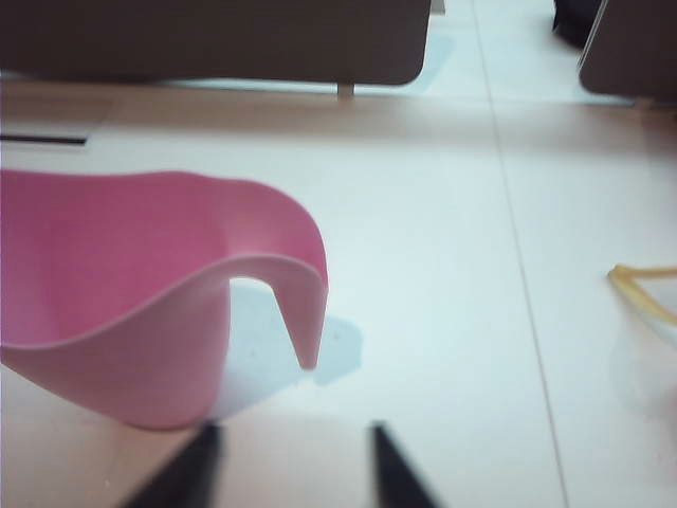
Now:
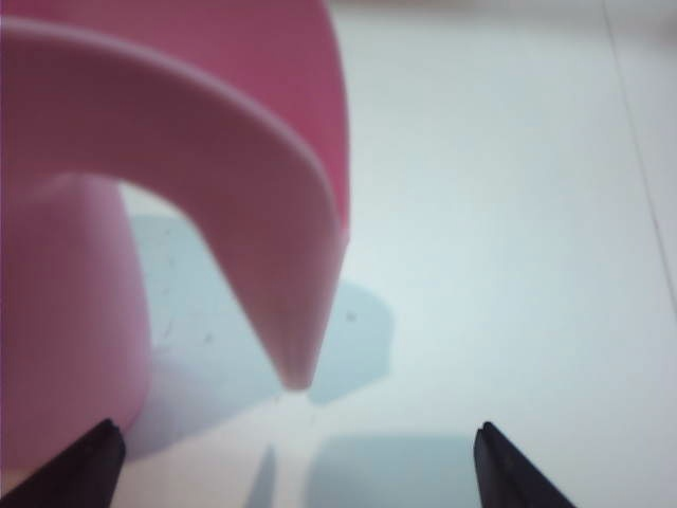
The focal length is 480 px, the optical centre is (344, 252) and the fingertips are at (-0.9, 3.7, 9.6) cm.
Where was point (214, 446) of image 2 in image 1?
[259, 413]
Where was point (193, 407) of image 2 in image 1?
[246, 392]
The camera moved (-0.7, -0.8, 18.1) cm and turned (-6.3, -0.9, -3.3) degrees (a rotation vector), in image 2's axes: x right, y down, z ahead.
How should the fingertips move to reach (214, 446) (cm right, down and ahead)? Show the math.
Match in image 1: (259, 413)
Lens distortion: small
Corrected for the turn = (259, 413) rotated by (6.3, 0.9, 3.3) degrees = (262, 351)
Disparity in y = 351 - 446 = -95 px
Pixels from centre = 351 - 252 = 99 px
Depth = (focal length * move down - pixels from centre * move ahead) / disparity = (480 * (-0.8) - 99 * 18.1) / (-95) = (-384 - 1791.9) / (-95) = -2175.9 / (-95) = 22.9 cm
Right of the camera = (x - centre x) * depth / focal length = (214 - 344) * 22.9 / 480 = -6.2 cm
Down from the camera = (y - centre y) * depth / focal length = (446 - 252) * 22.9 / 480 = 9.3 cm
From the fingertips = (right, down, depth) - fingertips = (-6.2, 9.3, 22.9) - (-0.9, 3.7, 9.6) = (-5.3, 5.6, 13.3) cm
Between the fingers? no
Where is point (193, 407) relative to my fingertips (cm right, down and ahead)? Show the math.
Match in image 1: (246, 392)
Lens distortion: small
Corrected for the turn = (246, 392) rotated by (6.3, 0.9, 3.3) degrees = (250, 331)
Disparity in y = 331 - 407 = -76 px
Pixels from centre = 331 - 252 = 79 px
Depth = (focal length * move down - pixels from centre * move ahead) / disparity = (480 * (-0.8) - 79 * 18.1) / (-76) = (-384 - 1429.9) / (-76) = -1813.9 / (-76) = 23.9 cm
Right of the camera = (x - centre x) * depth / focal length = (193 - 344) * 23.9 / 480 = -7.5 cm
Down from the camera = (y - centre y) * depth / focal length = (407 - 252) * 23.9 / 480 = 7.7 cm
From the fingertips = (right, down, depth) - fingertips = (-7.5, 7.7, 23.9) - (-0.9, 3.7, 9.6) = (-6.6, 4.0, 14.3) cm
Between the fingers? no
